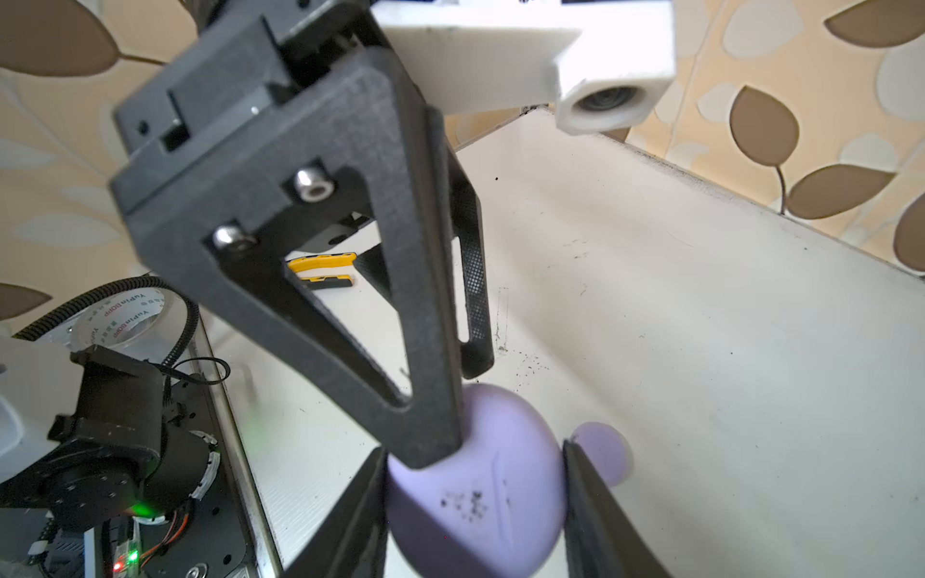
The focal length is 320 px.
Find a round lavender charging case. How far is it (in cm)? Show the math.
Location: (476, 480)
Edges: (387, 480), (565, 480)
Size in the image = 565 - 387 = 178 px
Physical size: about 4.7 cm
Depth = focal length * physical size / size in the image = 320 * 4.7 / 178 = 8.4 cm
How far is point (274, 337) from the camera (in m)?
0.074
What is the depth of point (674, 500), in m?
0.280
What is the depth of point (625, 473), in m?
0.293
